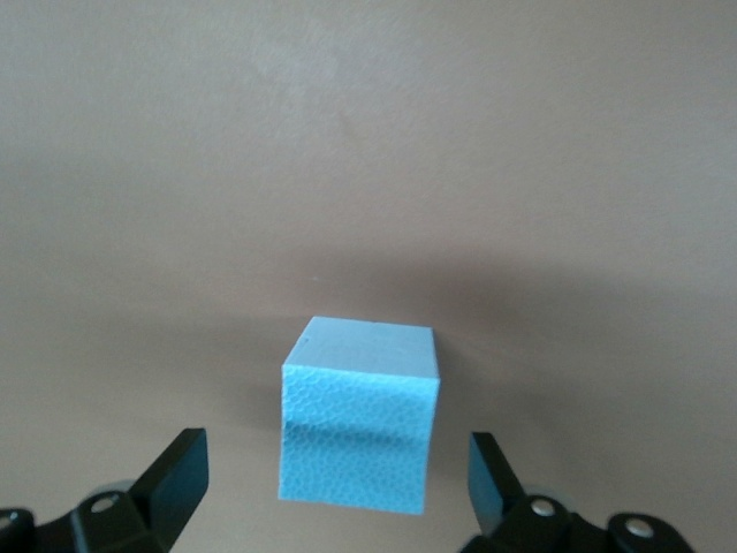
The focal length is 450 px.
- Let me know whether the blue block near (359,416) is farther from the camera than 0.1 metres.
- yep
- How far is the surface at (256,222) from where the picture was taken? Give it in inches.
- ~8.6 inches
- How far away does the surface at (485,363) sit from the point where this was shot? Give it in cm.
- ~22.5 centimetres
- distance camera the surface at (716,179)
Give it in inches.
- ~7.9 inches
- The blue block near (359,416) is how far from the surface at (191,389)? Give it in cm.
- ~12.2 centimetres
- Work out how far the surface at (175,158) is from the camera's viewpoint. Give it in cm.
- ~21.5 centimetres
